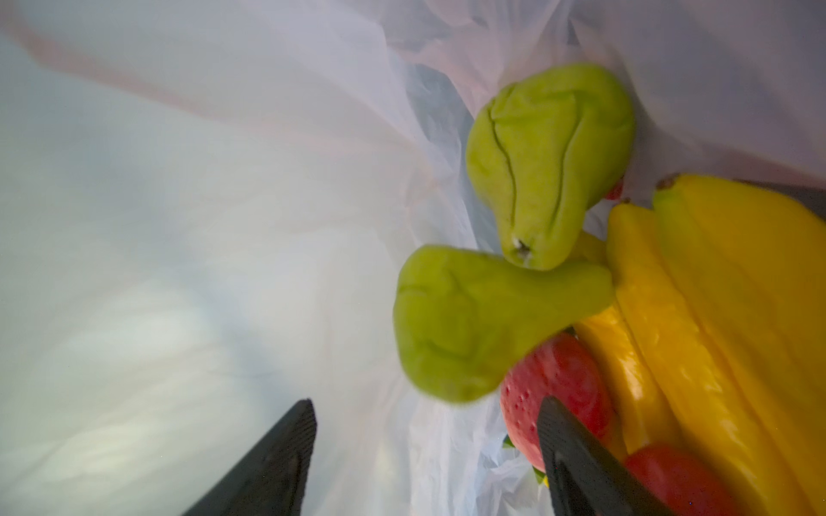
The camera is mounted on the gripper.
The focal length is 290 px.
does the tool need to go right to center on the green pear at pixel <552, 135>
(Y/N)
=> Y
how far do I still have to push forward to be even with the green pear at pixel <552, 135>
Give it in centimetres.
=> 4.6 centimetres.
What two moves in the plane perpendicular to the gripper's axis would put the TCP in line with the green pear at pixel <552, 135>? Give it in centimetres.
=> Right 4.2 centimetres and up 7.8 centimetres.
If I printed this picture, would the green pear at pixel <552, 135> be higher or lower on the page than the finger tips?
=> Higher.
